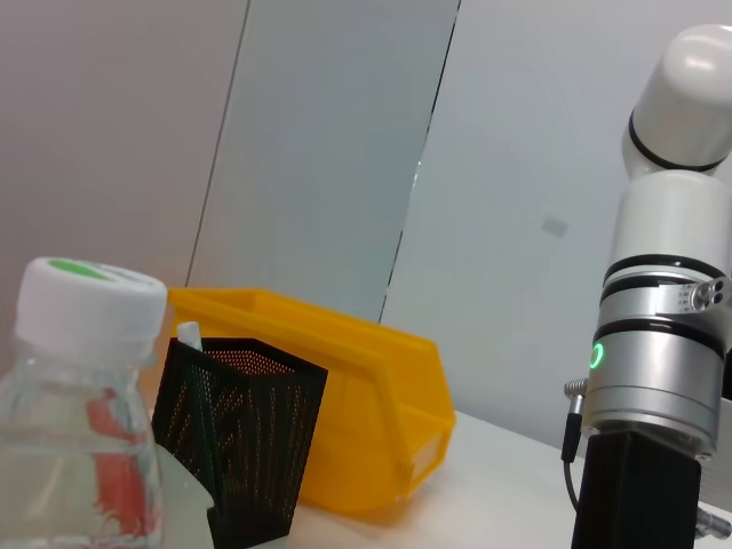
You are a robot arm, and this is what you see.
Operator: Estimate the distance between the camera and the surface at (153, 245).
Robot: 57.8 cm
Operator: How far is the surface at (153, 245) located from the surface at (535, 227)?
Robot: 53.1 cm
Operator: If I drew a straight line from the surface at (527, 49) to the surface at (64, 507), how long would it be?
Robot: 88.8 cm
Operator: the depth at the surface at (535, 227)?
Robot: 92.1 cm
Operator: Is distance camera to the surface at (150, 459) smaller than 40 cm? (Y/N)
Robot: Y
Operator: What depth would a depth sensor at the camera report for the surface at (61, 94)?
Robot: 46.9 cm
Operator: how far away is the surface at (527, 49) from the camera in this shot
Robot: 92.3 cm
